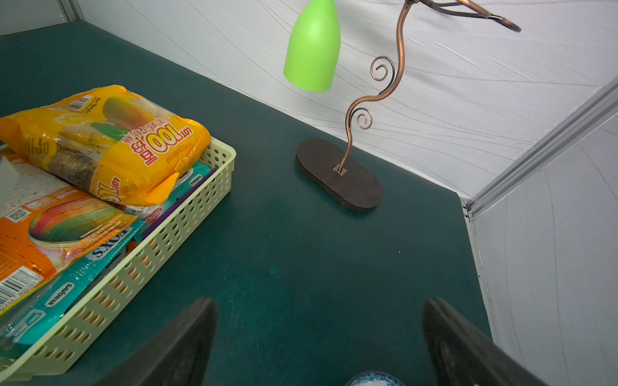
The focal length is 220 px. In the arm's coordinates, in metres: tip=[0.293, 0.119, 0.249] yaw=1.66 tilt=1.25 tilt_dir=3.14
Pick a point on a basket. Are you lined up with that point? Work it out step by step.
Basket: at (142, 264)
Where the gripper would land, going straight down: (260, 376)
Gap right in the image ≈ -0.156 m
Gap up in the image ≈ 0.082 m
Image right, in the arm's axes = (cos(yaw), sin(yaw)) = (cos(1.66), sin(1.66)) = (-0.089, 0.996)
Image up, in the arm's axes = (-sin(yaw), cos(yaw)) = (-0.996, -0.089)
Move = gap right × image right + gap up × image up = -0.156 × (-0.089, 0.996) + 0.082 × (-0.996, -0.089) = (-0.068, -0.163) m
Goal = tip + move = (0.293, 0.119) + (-0.068, -0.163) = (0.225, -0.044) m
Length of the move = √((-0.068)² + (-0.163)²) = 0.177 m
Lined up (within 0.02 m)? 0.177 ≥ 0.02, so no
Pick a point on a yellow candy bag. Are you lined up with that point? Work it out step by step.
Yellow candy bag: at (104, 138)
Where the gripper would land, going straight down: (260, 376)
Gap right in the image ≈ -0.223 m
Gap up in the image ≈ 0.175 m
Image right, in the arm's axes = (cos(yaw), sin(yaw)) = (cos(1.66), sin(1.66)) = (-0.089, 0.996)
Image up, in the arm's axes = (-sin(yaw), cos(yaw)) = (-0.996, -0.089)
Move = gap right × image right + gap up × image up = -0.223 × (-0.089, 0.996) + 0.175 × (-0.996, -0.089) = (-0.154, -0.238) m
Goal = tip + move = (0.293, 0.119) + (-0.154, -0.238) = (0.139, -0.119) m
Length of the move = √((-0.154)² + (-0.238)²) = 0.283 m
Lined up (within 0.02 m)? 0.283 ≥ 0.02, so no
